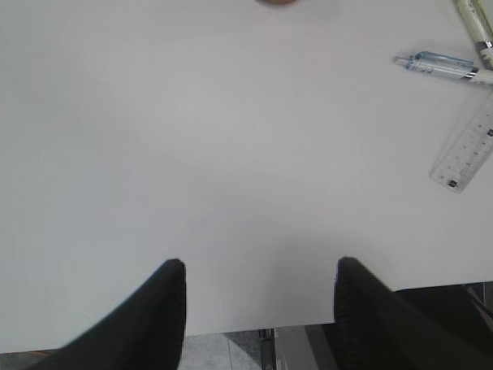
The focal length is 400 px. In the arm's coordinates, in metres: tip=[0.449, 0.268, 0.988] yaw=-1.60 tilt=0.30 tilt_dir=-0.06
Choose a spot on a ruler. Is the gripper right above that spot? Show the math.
Ruler: at (457, 167)
Where the gripper would land: (254, 201)
Error right in the image: about 0.172 m
Error up in the image: about 0.032 m
Image right, in the arm's axes = (cos(yaw), sin(yaw)) = (cos(-1.60), sin(-1.60)) = (-0.029, -1.000)
Image up, in the arm's axes = (-sin(yaw), cos(yaw)) = (1.000, -0.029)
Move = error right * image right + error up * image up = 0.172 * (-0.029, -1.000) + 0.032 * (1.000, -0.029) = (0.027, -0.173) m
Target = tip + move = (0.449, 0.268) + (0.027, -0.173) = (0.476, 0.095) m
Length of the move = sqrt(0.027^2 + (-0.173)^2) = 0.175 m
Lined up (within 0.02 m)? 0.175 >= 0.02, so no
